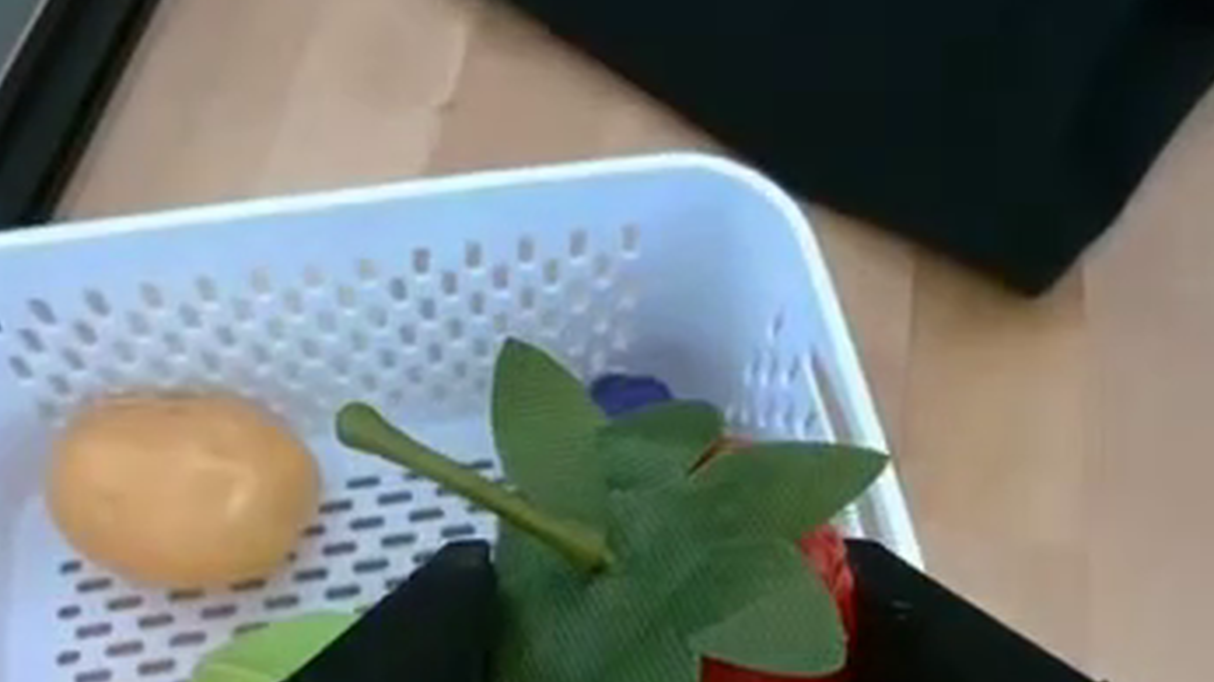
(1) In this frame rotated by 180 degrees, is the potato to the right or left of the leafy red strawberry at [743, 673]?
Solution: right
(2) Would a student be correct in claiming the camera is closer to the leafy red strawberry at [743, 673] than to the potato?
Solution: yes
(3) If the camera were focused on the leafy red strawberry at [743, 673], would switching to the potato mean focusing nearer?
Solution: no
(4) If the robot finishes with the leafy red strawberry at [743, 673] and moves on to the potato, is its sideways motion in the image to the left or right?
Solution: left
